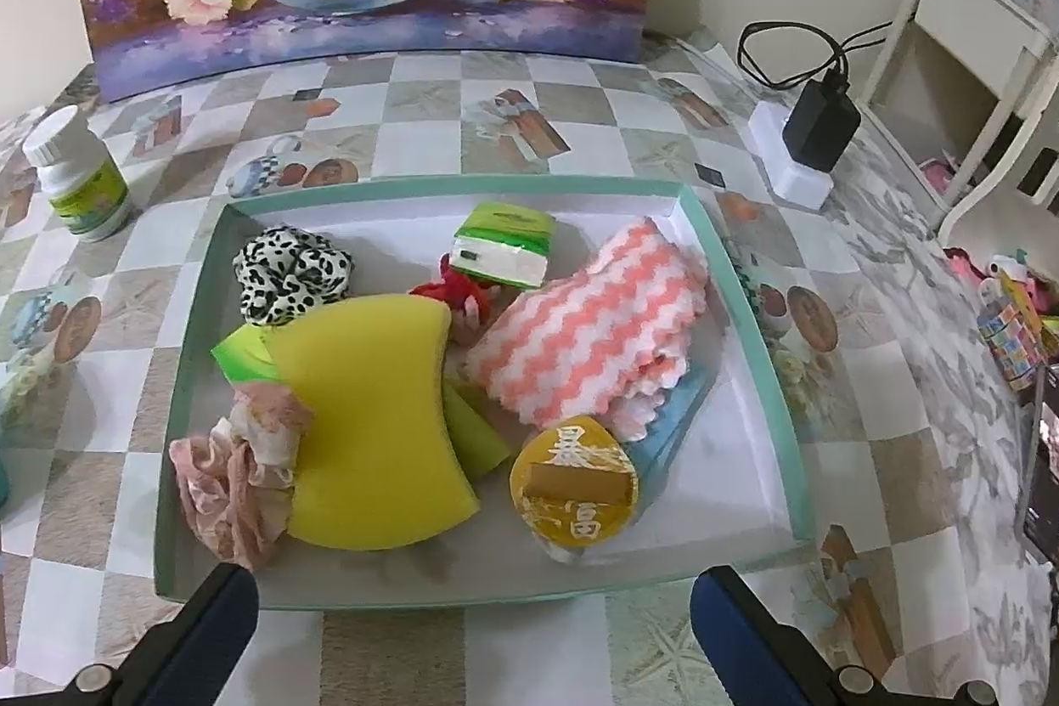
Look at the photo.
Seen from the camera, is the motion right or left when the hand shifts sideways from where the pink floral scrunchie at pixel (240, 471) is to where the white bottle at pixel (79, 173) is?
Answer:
left
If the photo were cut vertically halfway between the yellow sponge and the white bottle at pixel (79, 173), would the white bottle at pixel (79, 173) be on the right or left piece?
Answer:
left
